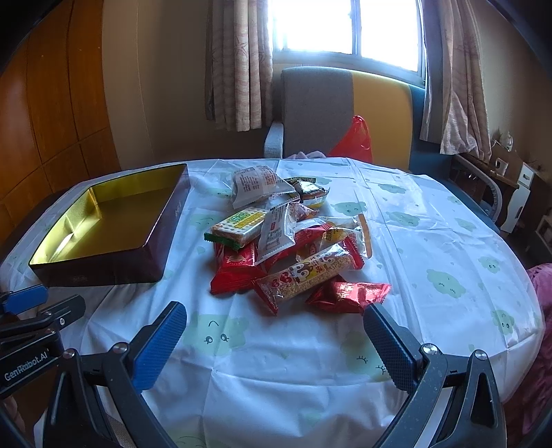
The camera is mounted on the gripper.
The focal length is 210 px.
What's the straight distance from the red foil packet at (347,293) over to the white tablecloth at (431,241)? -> approx 218 millimetres
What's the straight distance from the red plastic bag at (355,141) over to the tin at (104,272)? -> approx 799 millimetres
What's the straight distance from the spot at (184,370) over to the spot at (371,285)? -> approx 194 millimetres
